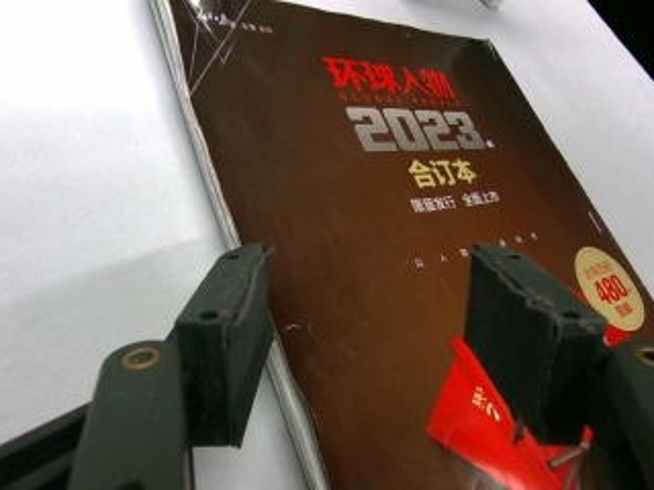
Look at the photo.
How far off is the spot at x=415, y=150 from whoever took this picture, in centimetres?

The camera is 19.6 cm from the spot at x=415, y=150.

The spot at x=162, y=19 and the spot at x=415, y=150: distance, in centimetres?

roughly 11.3 cm

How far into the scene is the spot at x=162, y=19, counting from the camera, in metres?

It's about 0.162 m away.

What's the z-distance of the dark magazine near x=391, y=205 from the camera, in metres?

That's 0.172 m.

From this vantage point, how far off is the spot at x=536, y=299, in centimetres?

About 7.8 cm.

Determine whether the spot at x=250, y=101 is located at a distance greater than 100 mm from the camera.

yes

